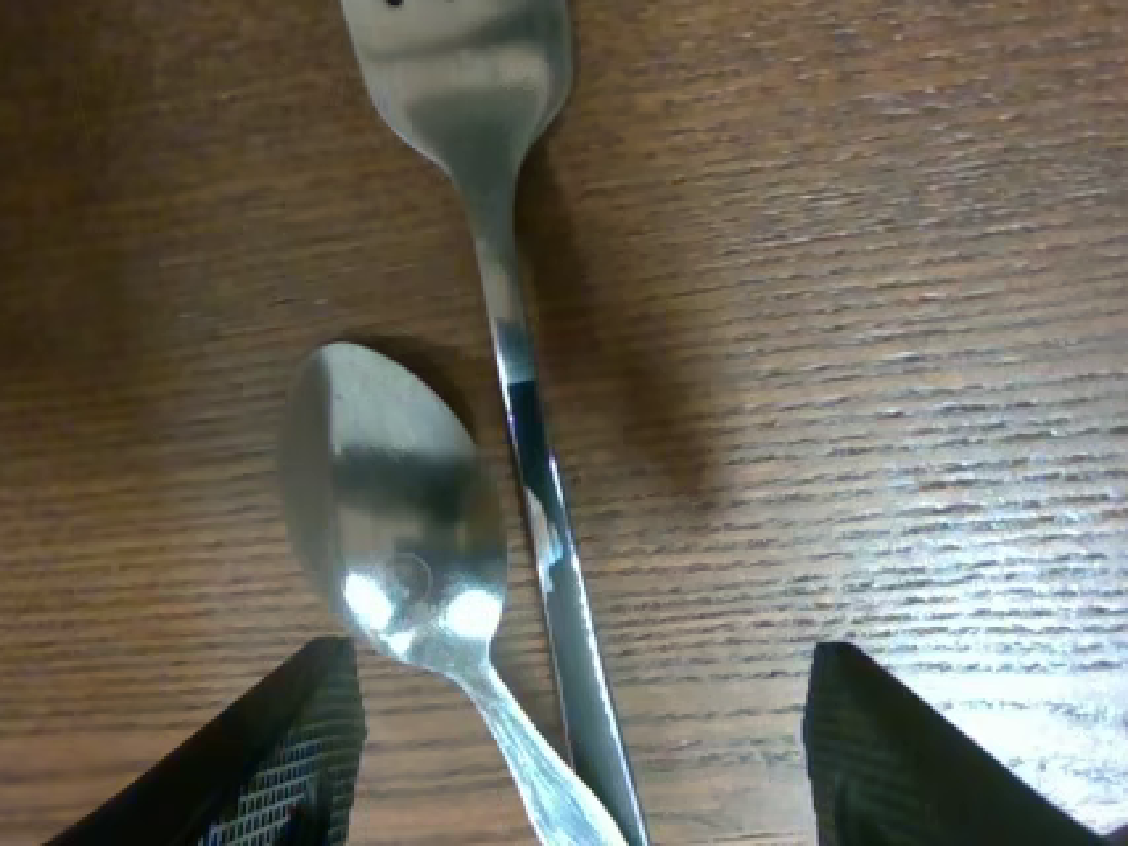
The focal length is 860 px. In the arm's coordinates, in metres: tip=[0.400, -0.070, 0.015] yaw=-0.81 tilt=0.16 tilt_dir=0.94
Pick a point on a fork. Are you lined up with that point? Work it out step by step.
Fork: at (460, 51)
Spot straight below the gripper: (578, 573)
Error right in the picture ≈ -0.013 m
Error up in the picture ≈ 0.068 m
Picture right, in the arm's axes = (cos(yaw), sin(yaw)) = (cos(-0.81), sin(-0.81)) = (0.689, -0.724)
Picture up, in the arm's axes = (-sin(yaw), cos(yaw)) = (0.724, 0.689)
Move = error right × picture right + error up × picture up = -0.013 × (0.689, -0.724) + 0.068 × (0.724, 0.689) = (0.040, 0.056) m
New position = tip + move = (0.400, -0.070) + (0.040, 0.056) = (0.440, -0.014) m
Length of the move = √(0.040² + 0.056²) = 0.069 m
Lined up (within 0.02 m)? 0.069 ≥ 0.02, so no
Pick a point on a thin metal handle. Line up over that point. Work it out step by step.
Thin metal handle: at (585, 688)
Spot straight below the gripper: (578, 573)
Error right in the picture ≈ 0.001 m
Error up in the picture ≈ -0.019 m
Picture right, in the arm's axes = (cos(yaw), sin(yaw)) = (cos(-0.81), sin(-0.81)) = (0.689, -0.724)
Picture up, in the arm's axes = (-sin(yaw), cos(yaw)) = (0.724, 0.689)
Move = error right × picture right + error up × picture up = 0.001 × (0.689, -0.724) + (-0.019) × (0.724, 0.689) = (-0.013, -0.014) m
New position = tip + move = (0.400, -0.070) + (-0.013, -0.014) = (0.387, -0.084) m
Length of the move = √((-0.013)² + (-0.014)²) = 0.019 m
Lined up already (within 0.02 m)? 0.019 < 0.02, so yes
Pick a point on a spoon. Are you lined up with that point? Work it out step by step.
Spoon: at (397, 532)
Spot straight below the gripper: (578, 573)
Error right in the picture ≈ -0.024 m
Error up in the picture ≈ 0.005 m
Picture right, in the arm's axes = (cos(yaw), sin(yaw)) = (cos(-0.81), sin(-0.81)) = (0.689, -0.724)
Picture up, in the arm's axes = (-sin(yaw), cos(yaw)) = (0.724, 0.689)
Move = error right × picture right + error up × picture up = -0.024 × (0.689, -0.724) + 0.005 × (0.724, 0.689) = (-0.013, 0.021) m
New position = tip + move = (0.400, -0.070) + (-0.013, 0.021) = (0.387, -0.049) m
Length of the move = √((-0.013)² + 0.021²) = 0.025 m
Lined up (within 0.02 m)? 0.025 ≥ 0.02, so no
